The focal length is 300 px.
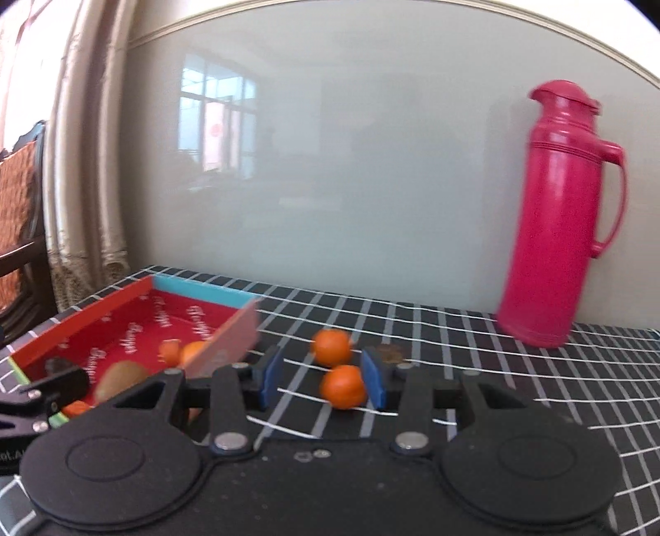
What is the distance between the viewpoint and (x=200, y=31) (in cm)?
43.7

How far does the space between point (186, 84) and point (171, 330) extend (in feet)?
1.597

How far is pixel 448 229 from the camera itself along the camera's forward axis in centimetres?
46.3

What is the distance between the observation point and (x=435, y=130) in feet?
1.371

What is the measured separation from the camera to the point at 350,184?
481mm

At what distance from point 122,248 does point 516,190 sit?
79.1cm

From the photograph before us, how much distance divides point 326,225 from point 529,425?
47.7cm

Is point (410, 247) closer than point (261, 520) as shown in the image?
No

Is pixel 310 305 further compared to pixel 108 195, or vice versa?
pixel 108 195

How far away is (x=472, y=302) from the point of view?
48.6cm

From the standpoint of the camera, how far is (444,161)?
0.431m

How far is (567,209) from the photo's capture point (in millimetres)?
305

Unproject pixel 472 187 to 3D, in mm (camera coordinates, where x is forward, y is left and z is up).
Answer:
(432, -235, 149)

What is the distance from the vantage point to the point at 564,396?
0.259 metres

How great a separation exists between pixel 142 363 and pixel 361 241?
0.375 m

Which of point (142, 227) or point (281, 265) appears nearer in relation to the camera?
point (281, 265)

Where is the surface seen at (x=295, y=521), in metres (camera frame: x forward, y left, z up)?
(0.037, 0.004, -0.038)

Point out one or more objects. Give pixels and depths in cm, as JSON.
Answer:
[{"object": "tall pink thermos", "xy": [557, 215], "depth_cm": 31.6}]
